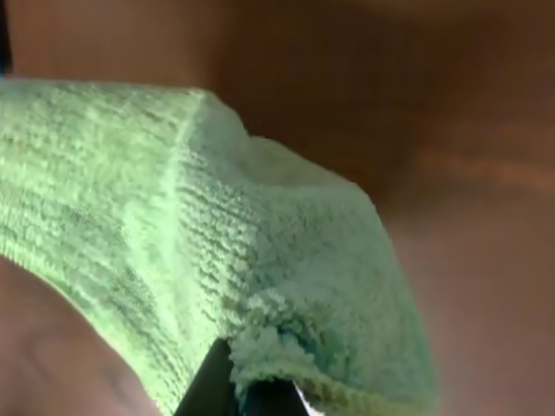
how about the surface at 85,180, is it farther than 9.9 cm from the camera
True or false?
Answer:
True.
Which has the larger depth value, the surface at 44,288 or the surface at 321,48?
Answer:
The surface at 44,288.
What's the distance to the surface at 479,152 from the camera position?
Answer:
31.5 cm.
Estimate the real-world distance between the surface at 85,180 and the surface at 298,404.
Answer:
12.9 cm.
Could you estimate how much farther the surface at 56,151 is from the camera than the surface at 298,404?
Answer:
9.8 cm.
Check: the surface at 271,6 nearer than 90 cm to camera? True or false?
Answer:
True.
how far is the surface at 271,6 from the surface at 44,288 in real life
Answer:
35.4 cm.
